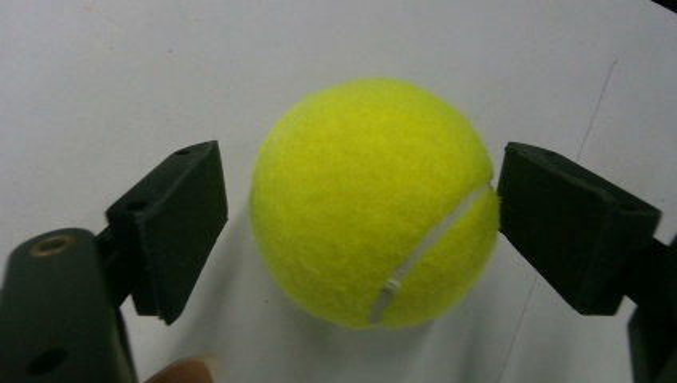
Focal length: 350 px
- Okay, the spot at pixel [249, 174] versus the spot at pixel [384, 214]: which one's closer to the camera?
- The spot at pixel [384, 214]
- Give me the depth of the spot at pixel [224, 221]. Measure in mm. Roughly is fine.
- About 99 mm
- I need the actual distance from the spot at pixel [51, 236] to the ball at [372, 205], not the on-screen one. Measure in mm. Roughly is fine.
- About 61 mm
